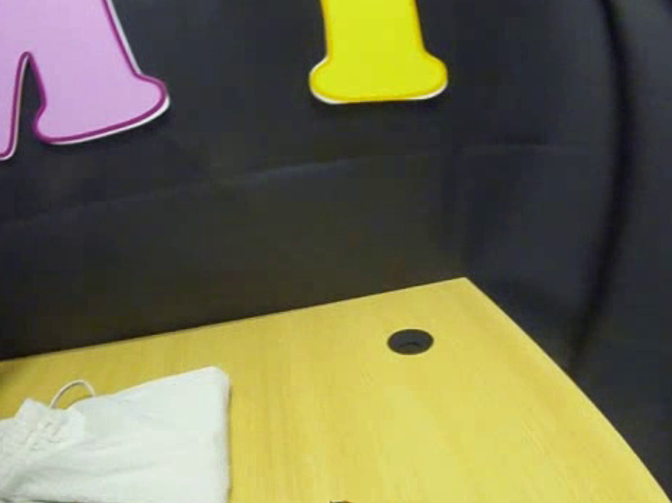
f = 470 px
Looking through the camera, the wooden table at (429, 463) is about 35.7 cm away.
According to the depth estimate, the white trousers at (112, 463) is 34.7 cm from the camera.
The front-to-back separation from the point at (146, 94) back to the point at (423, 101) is 8.7 cm.
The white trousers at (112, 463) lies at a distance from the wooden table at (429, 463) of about 29.2 cm.
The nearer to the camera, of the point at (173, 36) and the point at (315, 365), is the point at (173, 36).
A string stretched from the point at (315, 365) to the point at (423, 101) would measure 37.6 cm.
